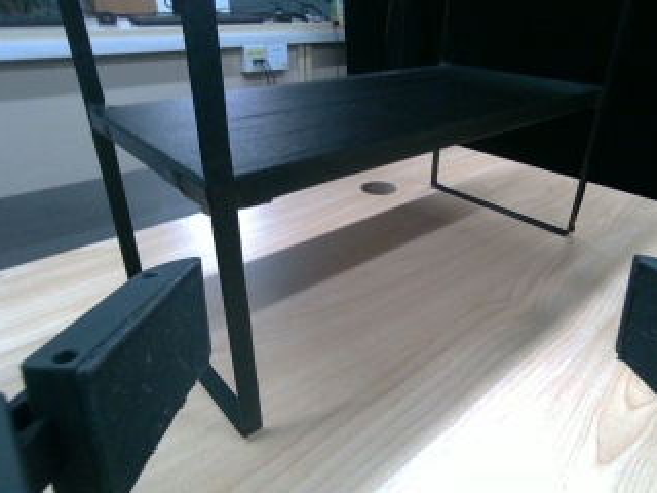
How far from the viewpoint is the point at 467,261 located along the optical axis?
43.7 centimetres

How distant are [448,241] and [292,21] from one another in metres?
1.616

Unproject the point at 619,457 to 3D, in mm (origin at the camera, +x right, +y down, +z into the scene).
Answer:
(166, 120, 240)

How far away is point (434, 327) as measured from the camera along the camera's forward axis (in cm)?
34.8

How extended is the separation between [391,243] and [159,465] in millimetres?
302

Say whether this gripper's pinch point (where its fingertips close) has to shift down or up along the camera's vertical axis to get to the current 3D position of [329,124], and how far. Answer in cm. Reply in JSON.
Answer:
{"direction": "up", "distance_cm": 8.6}

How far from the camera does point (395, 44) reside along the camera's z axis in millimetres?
1515

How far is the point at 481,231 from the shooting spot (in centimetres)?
49.9

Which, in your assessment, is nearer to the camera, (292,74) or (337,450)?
(337,450)

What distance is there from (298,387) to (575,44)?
131.2cm

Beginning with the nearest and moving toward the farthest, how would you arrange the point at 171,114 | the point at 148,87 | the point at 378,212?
the point at 171,114 → the point at 378,212 → the point at 148,87

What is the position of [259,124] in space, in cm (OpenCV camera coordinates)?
(-4.3, -7.7, 28.4)

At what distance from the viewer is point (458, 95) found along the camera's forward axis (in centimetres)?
39.4

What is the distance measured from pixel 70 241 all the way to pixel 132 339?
71.72 inches

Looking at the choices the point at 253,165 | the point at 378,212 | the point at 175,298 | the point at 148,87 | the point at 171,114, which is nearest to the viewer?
the point at 175,298

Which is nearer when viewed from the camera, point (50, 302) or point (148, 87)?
point (50, 302)

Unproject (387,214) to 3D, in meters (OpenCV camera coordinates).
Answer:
(0.072, -0.039, 0.541)

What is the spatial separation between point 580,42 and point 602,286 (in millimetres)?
1083

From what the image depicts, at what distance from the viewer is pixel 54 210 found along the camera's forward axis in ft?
5.079

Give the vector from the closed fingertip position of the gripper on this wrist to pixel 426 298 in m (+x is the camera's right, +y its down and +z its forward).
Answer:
(0.066, 0.039, 0.272)

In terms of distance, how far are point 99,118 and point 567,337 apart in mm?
372

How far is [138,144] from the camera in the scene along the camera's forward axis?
250 mm

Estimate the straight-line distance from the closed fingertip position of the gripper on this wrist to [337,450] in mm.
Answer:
180

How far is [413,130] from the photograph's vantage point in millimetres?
285

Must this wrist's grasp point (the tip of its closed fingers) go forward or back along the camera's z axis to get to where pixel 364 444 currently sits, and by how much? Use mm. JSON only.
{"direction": "forward", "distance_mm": 144}

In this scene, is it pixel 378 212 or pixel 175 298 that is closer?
pixel 175 298

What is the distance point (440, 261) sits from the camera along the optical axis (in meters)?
0.438
